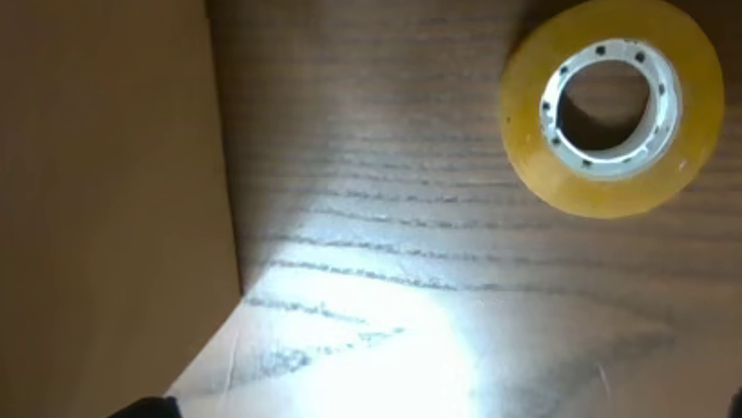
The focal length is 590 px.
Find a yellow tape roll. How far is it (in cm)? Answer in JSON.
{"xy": [610, 183], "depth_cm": 15.1}
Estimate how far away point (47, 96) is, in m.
0.10
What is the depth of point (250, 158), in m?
0.17
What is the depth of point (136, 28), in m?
0.13
